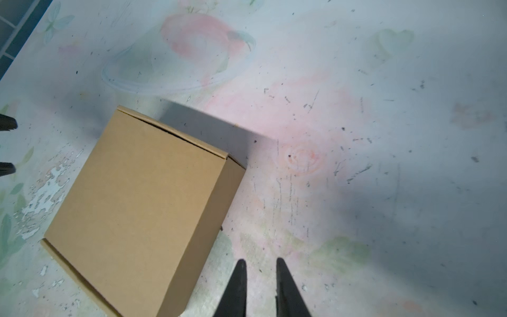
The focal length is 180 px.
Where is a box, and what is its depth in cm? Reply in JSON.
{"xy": [132, 231], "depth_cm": 15.9}
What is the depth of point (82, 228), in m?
0.174
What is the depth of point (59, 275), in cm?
23.3
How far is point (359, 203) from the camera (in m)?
0.168
